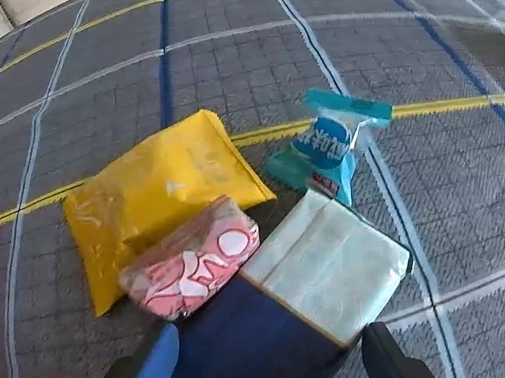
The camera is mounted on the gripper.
Give me the longest visible dimension of the small pink sweet. (Unit: centimetres)
Answer: 5
which of the small pink sweet and the yellow packet at (160,184) does the camera see from farther away
Answer: yellow packet
